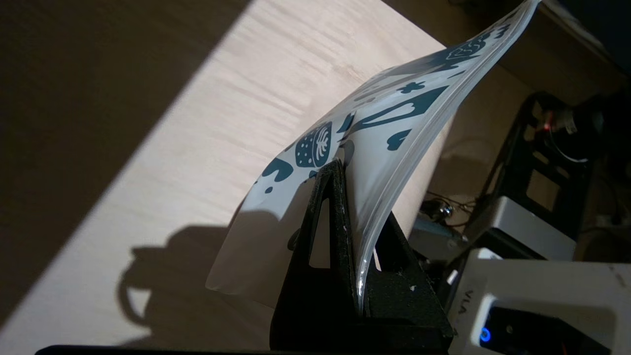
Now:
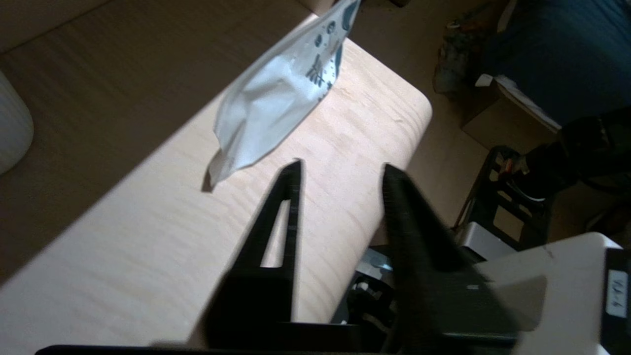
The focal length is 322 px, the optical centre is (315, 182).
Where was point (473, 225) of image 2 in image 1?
[503, 200]
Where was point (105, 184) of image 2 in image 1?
[20, 280]
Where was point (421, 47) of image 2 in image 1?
out of view
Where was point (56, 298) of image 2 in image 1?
out of view
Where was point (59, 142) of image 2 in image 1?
out of view
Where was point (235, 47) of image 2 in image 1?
[186, 20]
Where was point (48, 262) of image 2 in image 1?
out of view
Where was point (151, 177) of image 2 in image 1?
[87, 256]
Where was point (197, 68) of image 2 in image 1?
[132, 66]
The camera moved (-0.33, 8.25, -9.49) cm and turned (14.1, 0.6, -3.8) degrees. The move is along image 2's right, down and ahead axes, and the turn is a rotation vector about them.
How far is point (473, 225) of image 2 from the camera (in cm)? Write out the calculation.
In image 1: (503, 200)
Lens distortion: small
With the camera's turn undone = (503, 200) rotated by (-14.1, -0.6, 3.8) degrees = (503, 295)
Shift in y = 295 - 225 = 70 px
Pixels from centre = 295 - 182 = 113 px
Depth = (focal length · move down - pixels from centre · move ahead) / shift = (322 · 8.25 - 113 · (-9.49)) / 70 = (2656.5 - (-1072.37)) / 70 = 3728.87 / 70 = 53.3 cm
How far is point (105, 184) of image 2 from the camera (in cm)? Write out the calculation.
In image 1: (20, 280)
Lens distortion: small
With the camera's turn undone = (20, 280) rotated by (-14.1, -0.6, 3.8) degrees = (-28, 354)
Shift in y = 354 - 184 = 170 px
Pixels from centre = 354 - 182 = 172 px
Depth = (focal length · move down - pixels from centre · move ahead) / shift = (322 · 8.25 - 172 · (-9.49)) / 170 = (2656.5 - (-1632.28)) / 170 = 4288.78 / 170 = 25.2 cm
